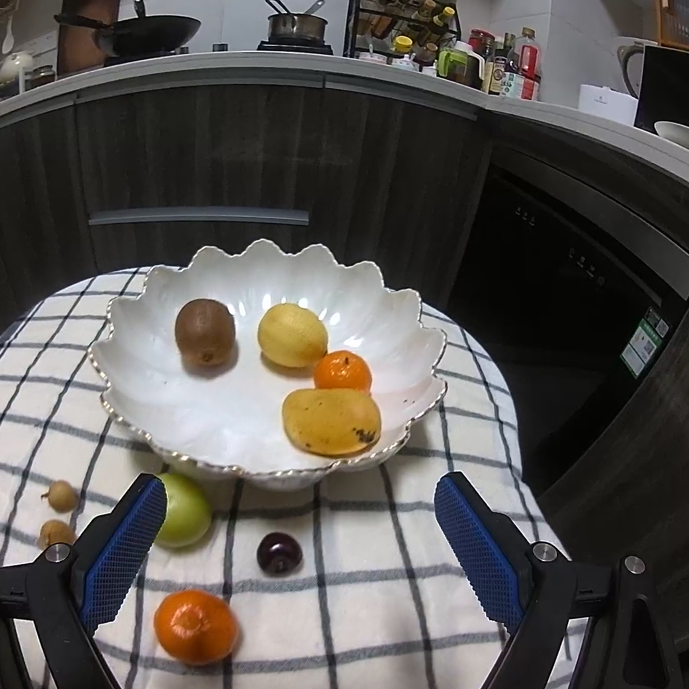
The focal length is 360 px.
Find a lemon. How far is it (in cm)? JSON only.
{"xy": [292, 334], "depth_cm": 29.9}
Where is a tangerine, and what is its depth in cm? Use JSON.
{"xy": [342, 372], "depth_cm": 28.2}
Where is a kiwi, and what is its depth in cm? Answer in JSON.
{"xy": [204, 336], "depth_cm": 29.4}
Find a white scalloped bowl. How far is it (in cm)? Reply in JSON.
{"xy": [153, 374], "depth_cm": 29.9}
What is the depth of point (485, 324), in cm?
73.8
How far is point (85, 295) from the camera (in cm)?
41.0
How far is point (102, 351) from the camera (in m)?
0.252
